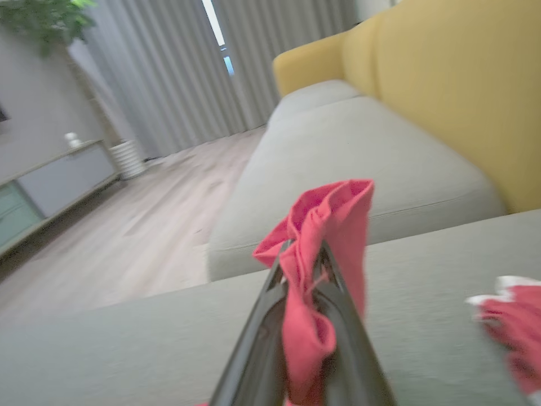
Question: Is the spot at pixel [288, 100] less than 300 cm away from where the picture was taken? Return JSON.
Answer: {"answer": true}

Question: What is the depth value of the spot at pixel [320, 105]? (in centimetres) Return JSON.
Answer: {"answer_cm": 141.3}

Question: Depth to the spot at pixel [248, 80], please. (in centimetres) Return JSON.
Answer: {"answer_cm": 336.3}

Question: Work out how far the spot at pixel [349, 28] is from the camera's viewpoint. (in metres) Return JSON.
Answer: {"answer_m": 3.005}

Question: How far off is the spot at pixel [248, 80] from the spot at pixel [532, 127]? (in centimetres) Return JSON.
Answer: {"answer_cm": 332.4}

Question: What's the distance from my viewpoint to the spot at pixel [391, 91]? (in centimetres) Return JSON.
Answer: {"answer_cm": 108.9}

